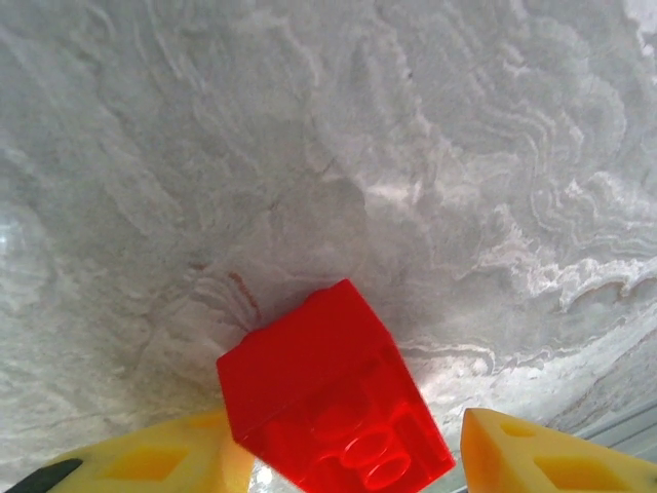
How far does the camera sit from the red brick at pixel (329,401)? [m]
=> about 0.07 metres
